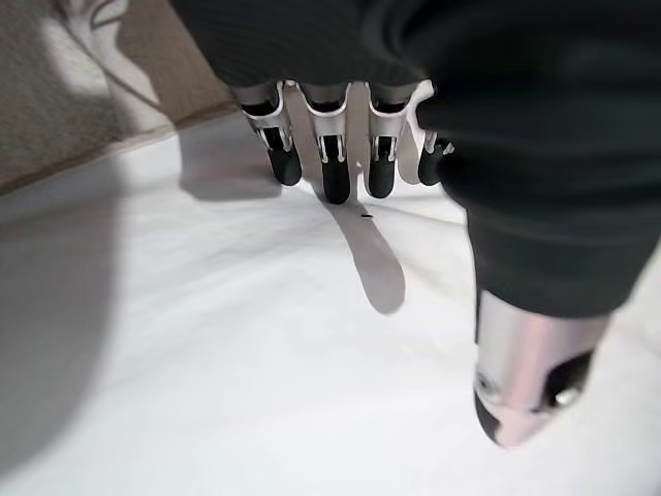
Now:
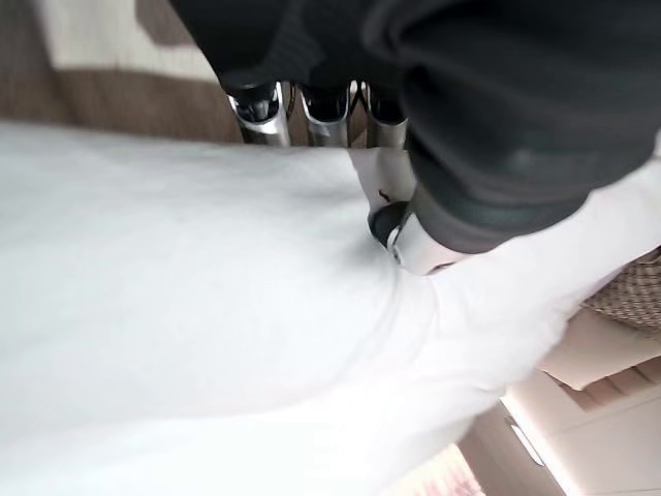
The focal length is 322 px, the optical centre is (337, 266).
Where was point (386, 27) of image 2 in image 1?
on the gripper
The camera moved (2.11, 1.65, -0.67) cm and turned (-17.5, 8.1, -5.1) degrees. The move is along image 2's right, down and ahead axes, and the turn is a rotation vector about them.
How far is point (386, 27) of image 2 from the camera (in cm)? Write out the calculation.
Same point in image 1: it moves with the camera, so can't triangulate
Depth by eye ≈ 12.2 cm
